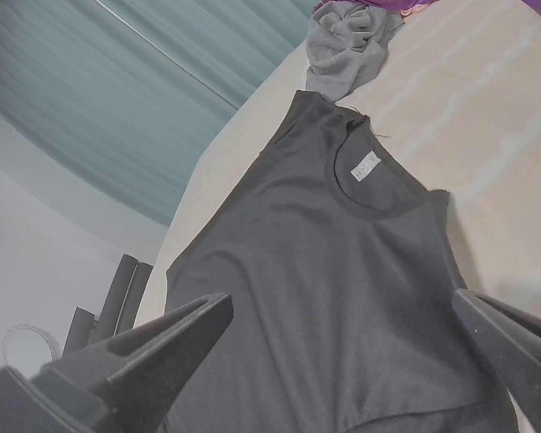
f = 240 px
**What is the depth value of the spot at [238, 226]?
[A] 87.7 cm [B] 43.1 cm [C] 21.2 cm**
B

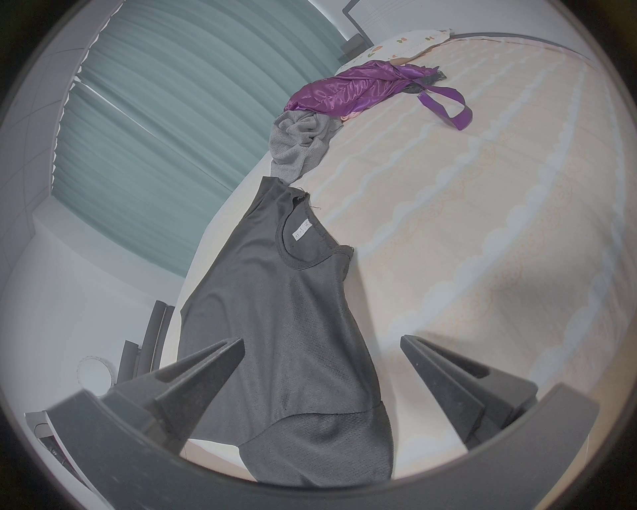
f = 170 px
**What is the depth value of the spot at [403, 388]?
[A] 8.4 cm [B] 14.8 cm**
A

